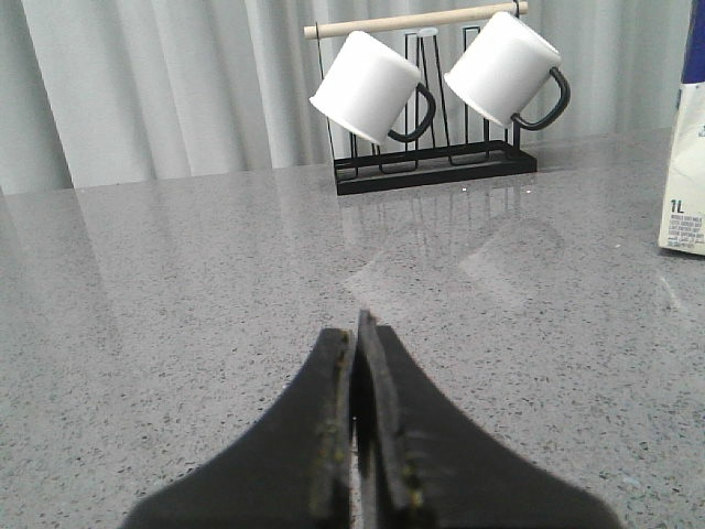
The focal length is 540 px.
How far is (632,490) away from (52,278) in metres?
0.449

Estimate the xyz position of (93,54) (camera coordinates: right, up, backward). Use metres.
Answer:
(-0.354, 0.252, -0.740)

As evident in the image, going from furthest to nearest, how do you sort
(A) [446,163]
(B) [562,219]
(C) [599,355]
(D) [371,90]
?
1. (A) [446,163]
2. (D) [371,90]
3. (B) [562,219]
4. (C) [599,355]

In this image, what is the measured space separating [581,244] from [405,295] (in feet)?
0.486

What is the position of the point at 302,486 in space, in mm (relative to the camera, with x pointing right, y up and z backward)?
(-6, -28, -61)

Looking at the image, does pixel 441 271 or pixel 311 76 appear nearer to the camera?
pixel 441 271

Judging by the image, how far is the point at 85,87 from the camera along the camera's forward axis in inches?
29.74

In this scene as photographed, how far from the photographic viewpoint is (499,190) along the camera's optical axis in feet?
1.828

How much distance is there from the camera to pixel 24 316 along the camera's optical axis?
39.7 cm

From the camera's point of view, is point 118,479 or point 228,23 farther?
point 228,23

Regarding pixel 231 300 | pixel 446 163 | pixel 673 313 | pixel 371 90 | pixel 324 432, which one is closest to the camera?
pixel 324 432

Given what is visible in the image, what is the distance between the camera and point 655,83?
78.1 cm

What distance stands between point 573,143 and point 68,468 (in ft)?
2.216

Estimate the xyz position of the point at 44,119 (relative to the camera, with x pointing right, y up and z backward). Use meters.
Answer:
(-0.442, 0.172, -0.779)

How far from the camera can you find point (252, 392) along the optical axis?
278 mm

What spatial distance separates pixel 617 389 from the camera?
0.249m

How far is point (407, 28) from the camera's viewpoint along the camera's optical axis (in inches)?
23.37

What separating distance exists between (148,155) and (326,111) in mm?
377

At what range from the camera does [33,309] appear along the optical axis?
1.338 ft

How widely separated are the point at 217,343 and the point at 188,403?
0.058 m

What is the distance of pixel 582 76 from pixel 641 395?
24.78 inches

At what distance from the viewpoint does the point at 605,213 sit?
46.5cm

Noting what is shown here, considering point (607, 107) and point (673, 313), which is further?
point (607, 107)
